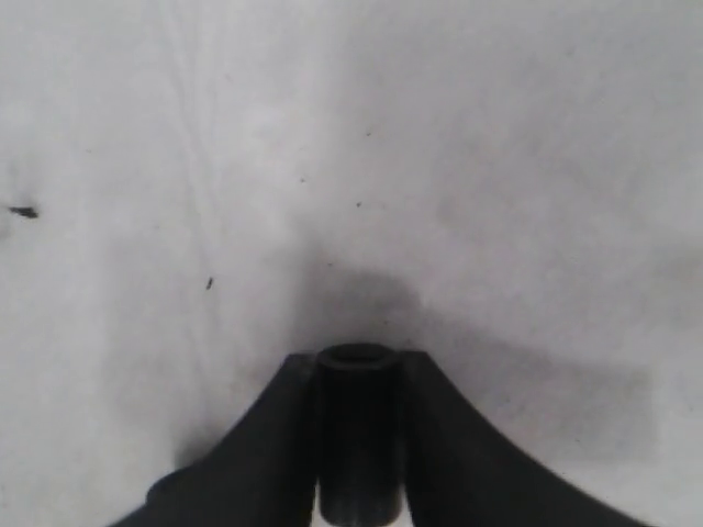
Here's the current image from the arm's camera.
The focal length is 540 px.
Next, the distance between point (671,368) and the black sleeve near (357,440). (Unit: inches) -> Roughly 2.7 in.
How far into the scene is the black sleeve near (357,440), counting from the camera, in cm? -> Roughly 10.5 cm.
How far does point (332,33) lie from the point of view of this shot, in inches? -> Its depth is about 4.7 in.
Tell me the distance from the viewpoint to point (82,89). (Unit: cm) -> Looks like 12.4 cm.
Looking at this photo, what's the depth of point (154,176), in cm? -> Looks like 12.4 cm.
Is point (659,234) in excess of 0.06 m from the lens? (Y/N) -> Y
